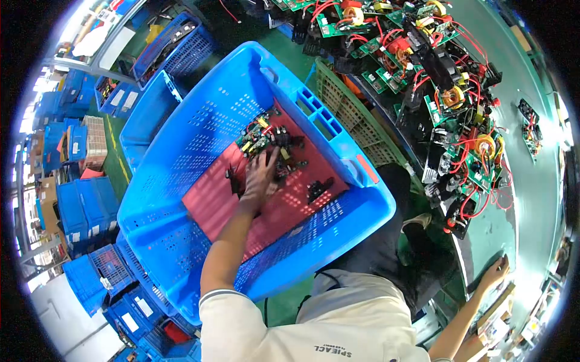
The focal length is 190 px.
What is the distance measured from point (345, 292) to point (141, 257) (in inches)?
21.90

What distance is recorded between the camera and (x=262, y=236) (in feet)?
1.956

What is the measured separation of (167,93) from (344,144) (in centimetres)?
96.3

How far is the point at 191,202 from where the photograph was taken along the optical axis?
1.993ft

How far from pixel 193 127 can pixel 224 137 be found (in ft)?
0.485

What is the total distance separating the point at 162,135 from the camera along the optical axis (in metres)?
0.298

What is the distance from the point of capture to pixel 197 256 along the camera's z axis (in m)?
0.533

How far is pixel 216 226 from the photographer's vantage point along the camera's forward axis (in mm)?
636

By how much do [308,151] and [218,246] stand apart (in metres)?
0.348

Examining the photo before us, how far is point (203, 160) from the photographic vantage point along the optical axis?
0.518m

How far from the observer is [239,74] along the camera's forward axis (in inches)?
11.81

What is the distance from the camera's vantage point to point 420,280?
0.440m

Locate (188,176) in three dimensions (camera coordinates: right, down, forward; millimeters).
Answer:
(-344, -52, 529)

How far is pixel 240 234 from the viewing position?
0.395 metres

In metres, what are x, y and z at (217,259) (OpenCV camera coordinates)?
(-0.152, 0.129, 0.325)

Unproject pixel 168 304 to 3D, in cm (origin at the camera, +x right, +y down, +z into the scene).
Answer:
(-34.9, 30.8, 35.4)
